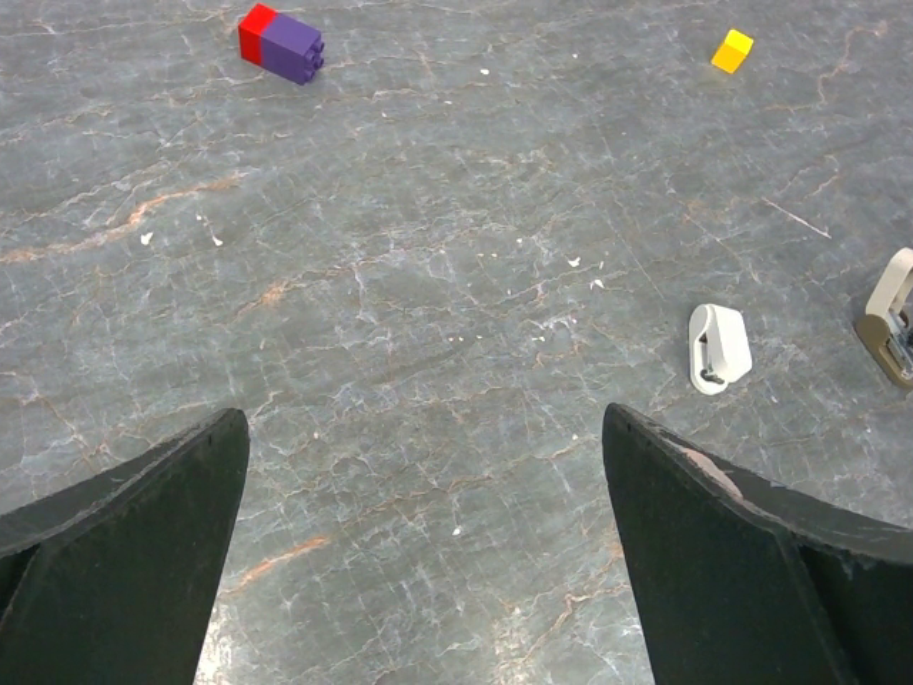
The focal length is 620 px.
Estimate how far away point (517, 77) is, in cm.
55.4
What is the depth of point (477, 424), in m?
0.413
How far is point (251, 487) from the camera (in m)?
0.371
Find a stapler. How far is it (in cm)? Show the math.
Location: (721, 357)
Edge pixels: (720, 307), (720, 391)
Apparent size = 391 - 307 = 84 px
Physical size ≈ 6.2 cm
Distance = focal length · physical size / apparent size = 620 · 6.2 / 84 = 45.8 cm
